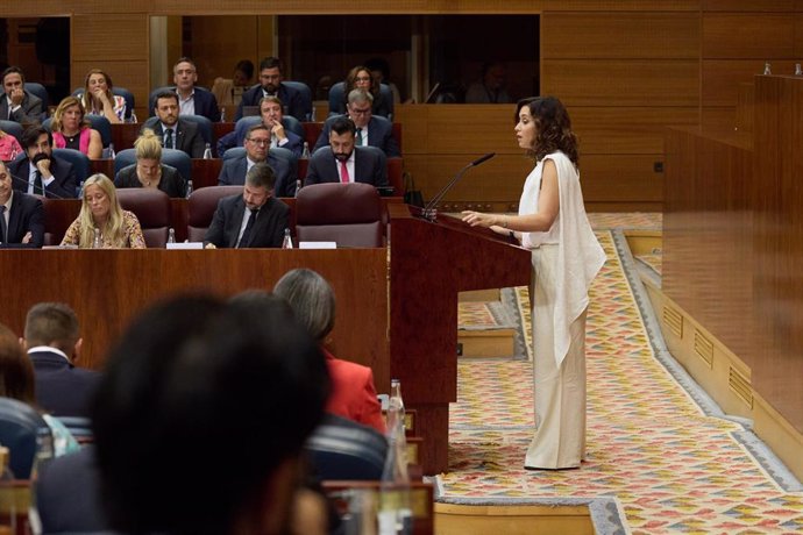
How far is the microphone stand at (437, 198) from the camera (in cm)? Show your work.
Opposite edges: (487, 153), (425, 218)
True size ≈ 33.9 cm
Size in pixels = √((487 - 425)² + (218 - 153)²) = 90 px
Focal length ≈ 2940 px
Depth = focal length · true size / size in pixels = 2940 · 33.9 / 90 = 1107.4 cm
